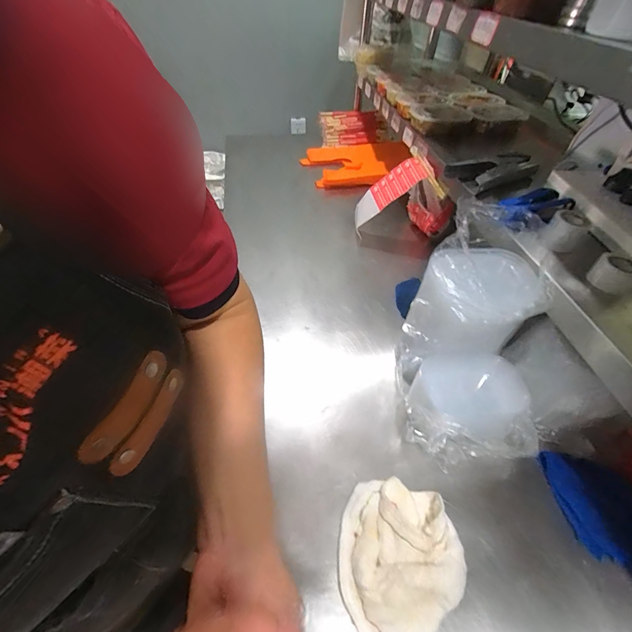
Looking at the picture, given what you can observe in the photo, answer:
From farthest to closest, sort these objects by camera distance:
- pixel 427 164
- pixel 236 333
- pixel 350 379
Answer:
pixel 427 164
pixel 350 379
pixel 236 333

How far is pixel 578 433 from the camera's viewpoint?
492mm

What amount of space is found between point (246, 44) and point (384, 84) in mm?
1149

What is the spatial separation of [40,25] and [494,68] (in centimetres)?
138.5

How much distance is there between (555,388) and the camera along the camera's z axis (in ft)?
1.49

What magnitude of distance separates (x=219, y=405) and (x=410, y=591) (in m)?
0.29

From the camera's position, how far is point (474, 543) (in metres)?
0.43

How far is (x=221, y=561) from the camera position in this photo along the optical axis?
0.23 m

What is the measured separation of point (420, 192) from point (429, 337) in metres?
0.48

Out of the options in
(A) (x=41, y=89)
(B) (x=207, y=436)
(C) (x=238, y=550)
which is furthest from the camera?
(B) (x=207, y=436)

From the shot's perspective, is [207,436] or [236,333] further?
[236,333]

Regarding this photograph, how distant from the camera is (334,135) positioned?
1.21 m

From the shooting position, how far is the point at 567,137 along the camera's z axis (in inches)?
31.98

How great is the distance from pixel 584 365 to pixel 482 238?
217 mm

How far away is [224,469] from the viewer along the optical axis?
270 millimetres

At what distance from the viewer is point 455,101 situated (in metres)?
0.89

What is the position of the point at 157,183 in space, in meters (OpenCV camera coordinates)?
(-0.105, -0.088, 0.221)

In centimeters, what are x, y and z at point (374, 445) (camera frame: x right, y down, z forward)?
(8.9, 19.7, 50.4)

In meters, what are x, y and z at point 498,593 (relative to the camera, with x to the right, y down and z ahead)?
(0.216, 0.327, 0.393)

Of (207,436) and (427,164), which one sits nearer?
(207,436)

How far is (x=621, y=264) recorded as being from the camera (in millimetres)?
435

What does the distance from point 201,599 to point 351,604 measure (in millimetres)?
225

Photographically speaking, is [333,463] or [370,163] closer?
[333,463]
